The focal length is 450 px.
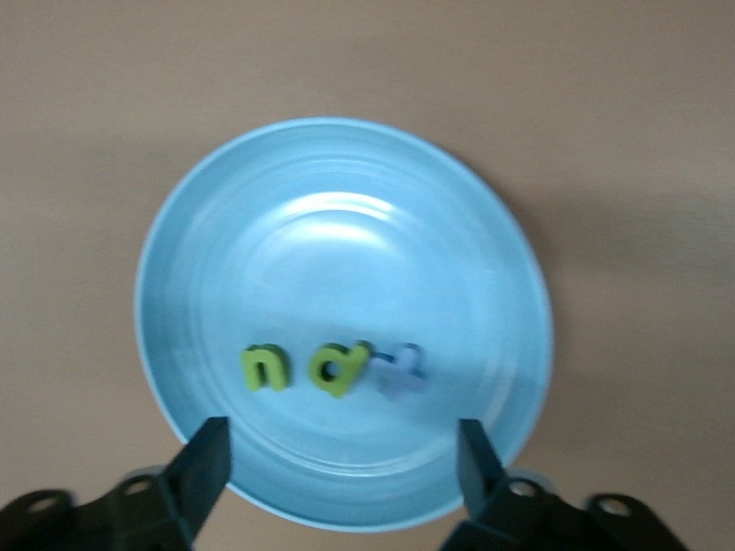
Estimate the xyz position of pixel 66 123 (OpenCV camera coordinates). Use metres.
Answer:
(-0.167, -0.086, 0.241)

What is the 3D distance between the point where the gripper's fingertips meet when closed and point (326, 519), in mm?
83

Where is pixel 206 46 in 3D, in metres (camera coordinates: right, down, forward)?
(-0.081, -0.116, 0.218)

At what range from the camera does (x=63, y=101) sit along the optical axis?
0.24 m

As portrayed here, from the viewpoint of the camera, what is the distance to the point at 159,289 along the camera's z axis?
0.22 meters

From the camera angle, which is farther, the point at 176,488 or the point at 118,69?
the point at 118,69

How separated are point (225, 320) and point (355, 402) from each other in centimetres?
8.1

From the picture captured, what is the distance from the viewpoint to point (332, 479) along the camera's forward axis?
0.769 ft

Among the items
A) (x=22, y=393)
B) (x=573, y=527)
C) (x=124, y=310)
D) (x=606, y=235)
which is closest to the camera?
(x=573, y=527)

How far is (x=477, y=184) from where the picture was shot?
0.18 metres

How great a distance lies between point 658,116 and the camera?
183 mm

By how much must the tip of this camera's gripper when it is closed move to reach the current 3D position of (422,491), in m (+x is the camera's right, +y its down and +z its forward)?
(0.035, 0.042, 0.054)

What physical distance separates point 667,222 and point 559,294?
0.05 meters

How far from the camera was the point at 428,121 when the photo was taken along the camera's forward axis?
203 mm

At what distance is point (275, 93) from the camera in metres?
0.21

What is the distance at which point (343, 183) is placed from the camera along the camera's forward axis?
0.21 metres

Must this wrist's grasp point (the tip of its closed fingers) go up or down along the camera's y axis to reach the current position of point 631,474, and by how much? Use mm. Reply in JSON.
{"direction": "down", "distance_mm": 31}

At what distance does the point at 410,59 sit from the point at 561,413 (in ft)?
0.59

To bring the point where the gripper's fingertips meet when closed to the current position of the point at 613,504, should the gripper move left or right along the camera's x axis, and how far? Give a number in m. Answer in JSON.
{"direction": "right", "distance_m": 0.065}

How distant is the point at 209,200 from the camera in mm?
214

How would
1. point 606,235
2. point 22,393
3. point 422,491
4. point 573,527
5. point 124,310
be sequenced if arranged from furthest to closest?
point 22,393
point 124,310
point 422,491
point 606,235
point 573,527

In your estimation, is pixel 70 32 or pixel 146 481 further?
pixel 70 32

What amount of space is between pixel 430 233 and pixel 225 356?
0.13 metres

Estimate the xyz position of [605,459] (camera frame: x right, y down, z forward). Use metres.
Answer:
(0.113, 0.086, 0.213)

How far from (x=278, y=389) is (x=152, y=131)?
0.494 feet

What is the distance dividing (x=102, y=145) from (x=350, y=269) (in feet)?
0.50

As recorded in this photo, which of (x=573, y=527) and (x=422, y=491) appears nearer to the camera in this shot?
(x=573, y=527)
